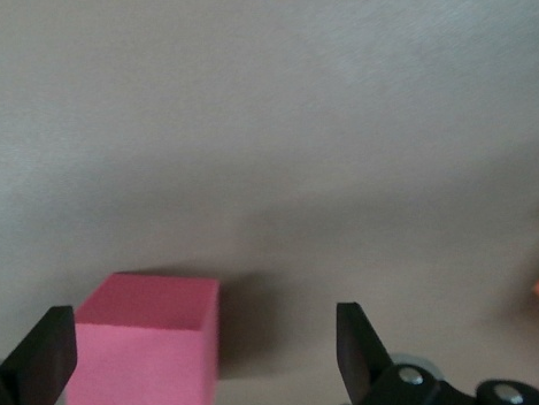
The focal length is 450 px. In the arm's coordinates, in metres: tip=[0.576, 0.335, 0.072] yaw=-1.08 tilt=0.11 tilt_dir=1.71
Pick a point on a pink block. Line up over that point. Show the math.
Pink block: at (145, 329)
Where the gripper would land: (229, 248)
Error right in the image: about -0.028 m
Error up in the image: about -0.017 m
Image right, in the arm's axes = (cos(yaw), sin(yaw)) = (cos(-1.08), sin(-1.08)) = (0.471, -0.882)
Image up, in the arm's axes = (-sin(yaw), cos(yaw)) = (0.882, 0.471)
Move = error right * image right + error up * image up = -0.028 * (0.471, -0.882) + (-0.017) * (0.882, 0.471) = (-0.028, 0.017) m
Target = tip + move = (0.576, 0.335) + (-0.028, 0.017) = (0.548, 0.352) m
Distance to move = sqrt((-0.028)^2 + 0.017^2) = 0.033 m
Already lined up (within 0.02 m)? 0.033 >= 0.02, so no
